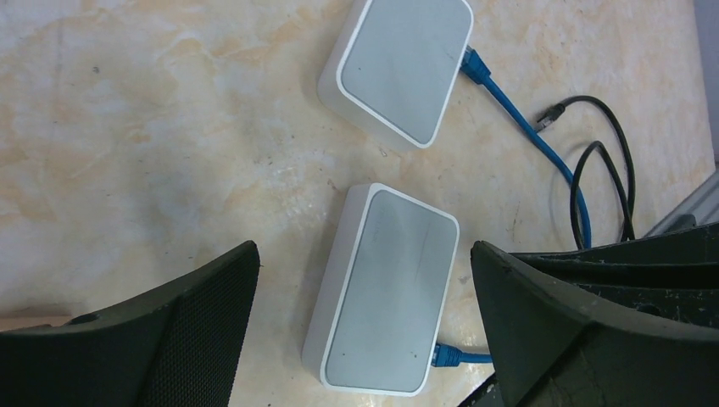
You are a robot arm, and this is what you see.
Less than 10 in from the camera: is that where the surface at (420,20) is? yes
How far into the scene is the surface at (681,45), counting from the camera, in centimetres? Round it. It's 48 cm away.
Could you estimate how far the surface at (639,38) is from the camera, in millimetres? Roughly 412 mm.
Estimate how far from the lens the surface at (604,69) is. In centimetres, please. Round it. 37 cm from the camera.
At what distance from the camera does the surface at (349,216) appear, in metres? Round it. That's 0.19 m.
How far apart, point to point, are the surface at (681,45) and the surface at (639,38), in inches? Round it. They're about 5 in apart.
